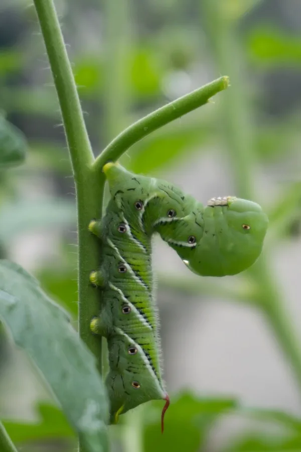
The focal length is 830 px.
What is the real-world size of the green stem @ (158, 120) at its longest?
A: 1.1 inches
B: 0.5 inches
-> A
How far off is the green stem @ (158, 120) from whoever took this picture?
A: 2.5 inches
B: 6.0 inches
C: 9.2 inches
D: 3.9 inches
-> B
